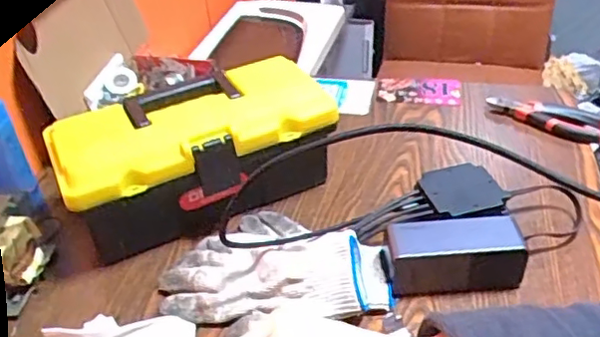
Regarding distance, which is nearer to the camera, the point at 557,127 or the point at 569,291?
the point at 569,291

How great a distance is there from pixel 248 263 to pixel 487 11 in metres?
1.005

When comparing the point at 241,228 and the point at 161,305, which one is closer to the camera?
the point at 161,305

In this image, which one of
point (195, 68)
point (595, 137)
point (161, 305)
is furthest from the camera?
point (195, 68)

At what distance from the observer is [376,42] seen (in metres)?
1.395

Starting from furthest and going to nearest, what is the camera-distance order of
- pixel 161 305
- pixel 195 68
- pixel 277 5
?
1. pixel 277 5
2. pixel 195 68
3. pixel 161 305

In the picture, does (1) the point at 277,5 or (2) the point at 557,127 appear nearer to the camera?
(2) the point at 557,127

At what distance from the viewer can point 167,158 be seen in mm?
596

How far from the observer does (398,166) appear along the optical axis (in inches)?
29.04

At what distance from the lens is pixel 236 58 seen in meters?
1.321

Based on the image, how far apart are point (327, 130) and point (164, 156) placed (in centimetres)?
17.7

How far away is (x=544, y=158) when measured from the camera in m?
0.757

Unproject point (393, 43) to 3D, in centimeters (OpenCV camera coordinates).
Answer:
(21.8, -29.2, 140.3)

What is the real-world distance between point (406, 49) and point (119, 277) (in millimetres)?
998

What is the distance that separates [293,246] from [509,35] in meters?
1.048

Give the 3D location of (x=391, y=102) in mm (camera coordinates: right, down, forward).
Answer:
(129, -94, 851)

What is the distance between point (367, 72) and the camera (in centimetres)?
142.3

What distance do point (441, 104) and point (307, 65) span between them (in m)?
0.621

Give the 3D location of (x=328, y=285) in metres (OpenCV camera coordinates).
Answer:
(0.026, 0.108, 0.553)

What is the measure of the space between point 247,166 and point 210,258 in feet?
0.352

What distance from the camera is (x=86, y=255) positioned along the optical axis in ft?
2.088

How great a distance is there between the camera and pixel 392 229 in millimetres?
576

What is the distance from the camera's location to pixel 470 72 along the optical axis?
1.451 meters
